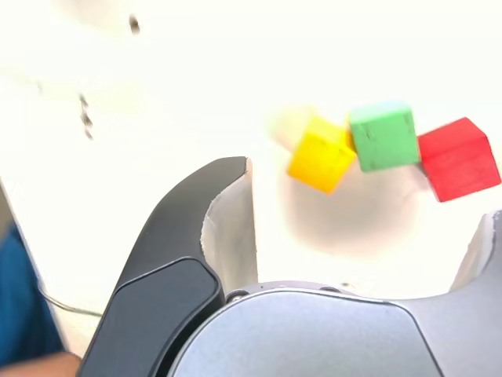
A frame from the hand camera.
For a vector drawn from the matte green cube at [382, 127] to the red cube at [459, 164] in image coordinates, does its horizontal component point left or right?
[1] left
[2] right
2
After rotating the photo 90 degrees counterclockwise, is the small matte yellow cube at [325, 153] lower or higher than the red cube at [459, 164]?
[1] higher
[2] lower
2
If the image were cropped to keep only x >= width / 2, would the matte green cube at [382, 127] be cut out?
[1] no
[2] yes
1
